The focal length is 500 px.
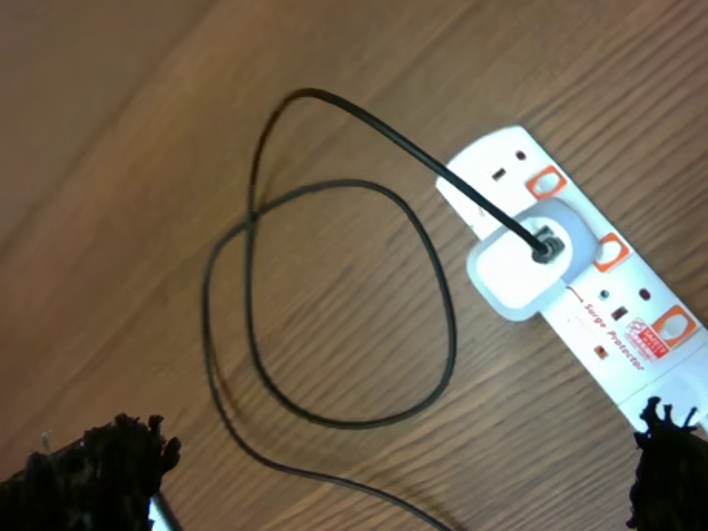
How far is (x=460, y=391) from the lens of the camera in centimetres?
34.0

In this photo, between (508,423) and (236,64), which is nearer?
(508,423)

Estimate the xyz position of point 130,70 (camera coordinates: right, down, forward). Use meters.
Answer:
(-0.193, -0.170, 0.454)

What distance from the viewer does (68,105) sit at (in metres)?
0.45

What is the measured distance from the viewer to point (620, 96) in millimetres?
295

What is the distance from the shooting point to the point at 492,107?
0.33 metres

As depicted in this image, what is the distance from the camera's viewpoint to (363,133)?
0.37 m

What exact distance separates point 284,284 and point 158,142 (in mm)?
180

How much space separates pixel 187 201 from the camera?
0.44 metres

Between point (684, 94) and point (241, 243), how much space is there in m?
0.33

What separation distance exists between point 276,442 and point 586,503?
0.23 m

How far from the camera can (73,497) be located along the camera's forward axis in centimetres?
7.5

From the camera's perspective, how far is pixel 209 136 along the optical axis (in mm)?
433

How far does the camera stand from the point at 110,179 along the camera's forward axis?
482 millimetres

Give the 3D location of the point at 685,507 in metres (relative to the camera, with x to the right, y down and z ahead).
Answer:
(0.054, 0.040, 0.076)

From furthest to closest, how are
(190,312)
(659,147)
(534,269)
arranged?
(190,312)
(659,147)
(534,269)

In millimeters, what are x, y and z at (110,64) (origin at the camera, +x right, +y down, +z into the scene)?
(-203, -169, 439)

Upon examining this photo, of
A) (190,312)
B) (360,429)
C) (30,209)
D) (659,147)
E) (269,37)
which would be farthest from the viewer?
(30,209)

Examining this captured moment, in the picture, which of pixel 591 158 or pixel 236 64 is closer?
pixel 591 158

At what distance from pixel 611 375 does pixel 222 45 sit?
1.273 feet

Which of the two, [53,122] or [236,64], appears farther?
[53,122]

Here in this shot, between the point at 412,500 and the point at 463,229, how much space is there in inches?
7.74

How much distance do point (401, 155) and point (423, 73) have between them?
6.0cm
